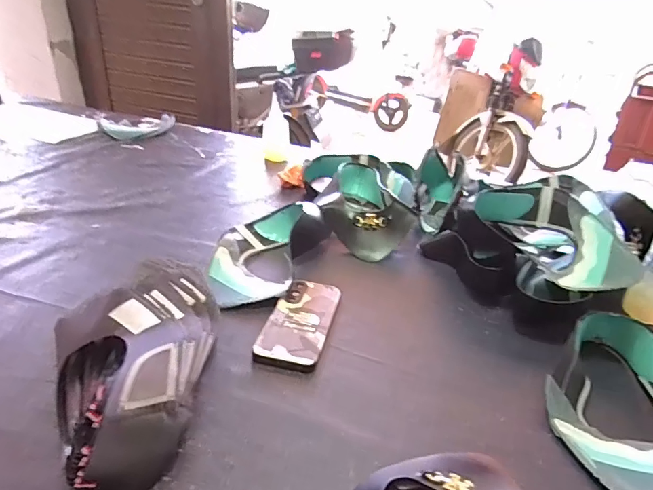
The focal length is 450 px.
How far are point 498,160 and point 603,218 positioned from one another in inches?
87.16

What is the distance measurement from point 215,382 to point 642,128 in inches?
106.17

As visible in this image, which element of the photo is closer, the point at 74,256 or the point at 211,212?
the point at 74,256

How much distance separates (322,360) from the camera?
53.4cm

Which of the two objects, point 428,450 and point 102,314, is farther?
point 102,314

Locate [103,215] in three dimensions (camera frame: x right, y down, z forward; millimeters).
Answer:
(-409, -54, 854)

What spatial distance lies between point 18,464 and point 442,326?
48.9 centimetres

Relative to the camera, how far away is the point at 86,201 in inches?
35.74

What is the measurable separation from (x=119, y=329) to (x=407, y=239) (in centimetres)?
49.2

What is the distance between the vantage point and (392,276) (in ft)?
2.356

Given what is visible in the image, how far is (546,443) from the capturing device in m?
0.456

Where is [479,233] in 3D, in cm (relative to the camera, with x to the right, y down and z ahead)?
(24.7, -1.8, 70.7)

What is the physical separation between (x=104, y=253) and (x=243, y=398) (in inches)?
15.22

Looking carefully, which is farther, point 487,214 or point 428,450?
point 487,214

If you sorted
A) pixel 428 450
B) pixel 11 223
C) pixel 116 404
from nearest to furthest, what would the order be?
pixel 116 404 < pixel 428 450 < pixel 11 223

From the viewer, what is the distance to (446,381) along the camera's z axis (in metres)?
0.532

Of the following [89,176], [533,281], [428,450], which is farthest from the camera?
[89,176]

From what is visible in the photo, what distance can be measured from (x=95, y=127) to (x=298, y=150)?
575 millimetres

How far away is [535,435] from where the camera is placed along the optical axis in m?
0.465

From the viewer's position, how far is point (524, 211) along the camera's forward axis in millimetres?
691

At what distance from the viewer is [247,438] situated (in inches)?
17.49

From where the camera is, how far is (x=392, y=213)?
0.773 m

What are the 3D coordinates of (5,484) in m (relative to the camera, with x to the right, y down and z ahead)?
(-0.269, 0.202, 0.396)
